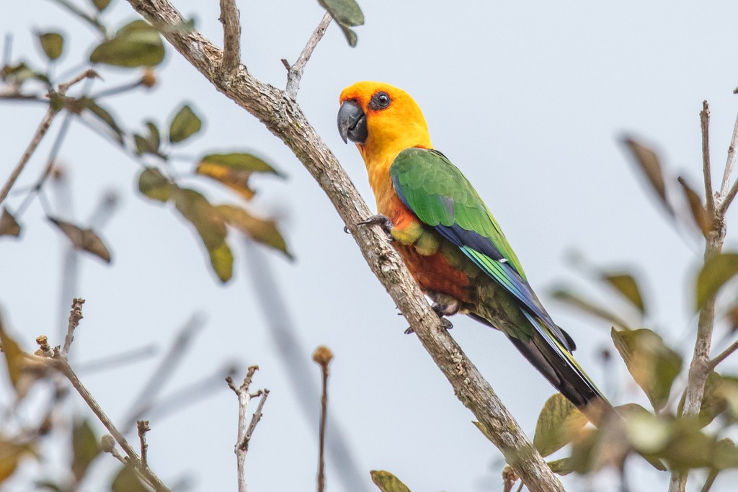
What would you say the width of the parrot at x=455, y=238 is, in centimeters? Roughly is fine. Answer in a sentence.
The parrot at x=455, y=238 is approximately 7 centimeters in width.

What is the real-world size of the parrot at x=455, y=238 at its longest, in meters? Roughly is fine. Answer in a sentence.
Tip to tip, the parrot at x=455, y=238 measures about 0.28 meters.

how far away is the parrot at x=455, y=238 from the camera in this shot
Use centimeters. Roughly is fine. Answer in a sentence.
Relative to the camera, the parrot at x=455, y=238 sits at a depth of 75 centimeters.

